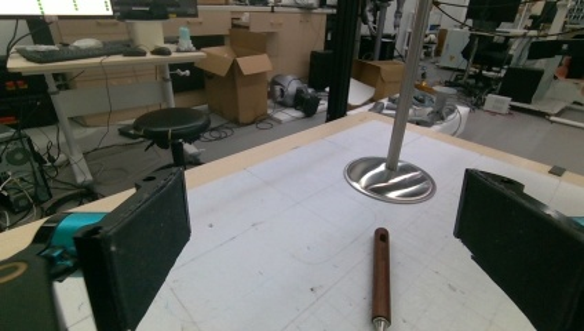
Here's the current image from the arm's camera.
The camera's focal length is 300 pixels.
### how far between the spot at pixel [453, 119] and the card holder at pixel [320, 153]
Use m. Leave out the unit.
not found

### What's the camera depth reading for the spot at pixel [40, 188], in m? Leave out the unit.
1.436

### Find a handle and give the pixel.
[380, 273]

### Of the spot at pixel [499, 94] and the spot at pixel [256, 213], which sits deeper in the scene?
spot at pixel [499, 94]

